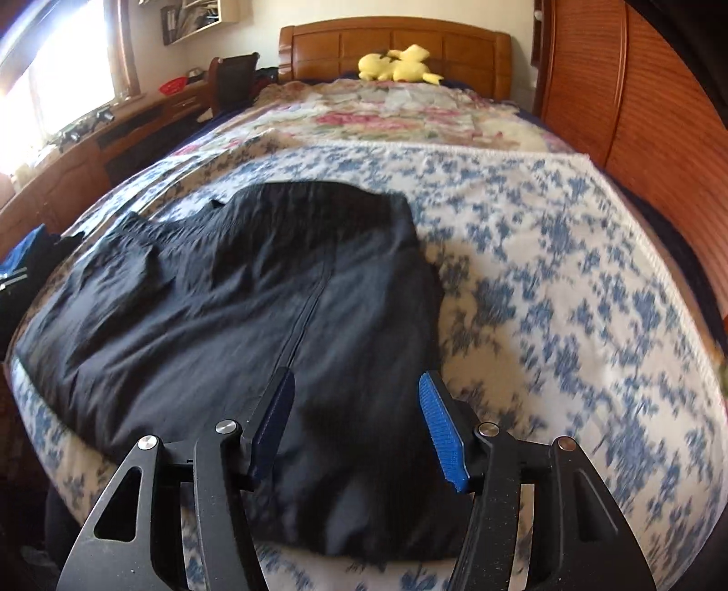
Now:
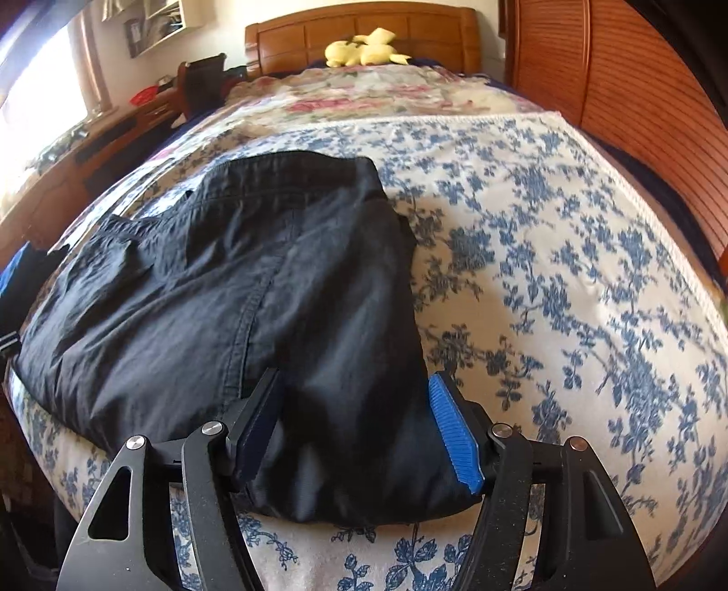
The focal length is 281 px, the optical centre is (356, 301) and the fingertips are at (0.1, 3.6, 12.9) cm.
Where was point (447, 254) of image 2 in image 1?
[471, 306]
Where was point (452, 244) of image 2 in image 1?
[477, 296]
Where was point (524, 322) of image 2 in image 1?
[536, 382]
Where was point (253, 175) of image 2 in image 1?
[287, 202]
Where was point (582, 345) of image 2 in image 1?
[585, 407]
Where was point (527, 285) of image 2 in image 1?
[543, 345]
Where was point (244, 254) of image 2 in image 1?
[273, 286]
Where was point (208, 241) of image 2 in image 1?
[236, 266]
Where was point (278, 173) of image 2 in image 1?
[313, 204]
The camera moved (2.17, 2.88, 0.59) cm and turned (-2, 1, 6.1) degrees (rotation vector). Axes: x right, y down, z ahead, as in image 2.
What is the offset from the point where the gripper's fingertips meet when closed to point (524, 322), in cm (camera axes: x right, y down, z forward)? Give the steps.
In image 1: (536, 382)
Lens distortion: too large to triangulate
Depth by eye ≈ 19.4 cm
Right of the camera ≈ 13.4 cm
Down from the camera ≈ 1.7 cm
From the fingertips = (right, down, depth) - fingertips = (13.4, 1.7, 19.4) - (0.1, 3.6, 12.9) = (13.3, -1.9, 6.5) cm
If I closed now, would that point be between the fingertips? no
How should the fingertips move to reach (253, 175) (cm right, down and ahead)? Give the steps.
In image 1: (287, 202)
Lens distortion: too large to triangulate
Depth by eye ≈ 24.6 cm
Right of the camera ≈ -10.2 cm
Down from the camera ≈ -12.6 cm
From the fingertips = (right, down, depth) - fingertips = (-10.2, -12.6, 24.6) - (0.1, 3.6, 12.9) = (-10.3, -16.2, 11.7) cm
If I closed now, would that point be between the fingertips? no
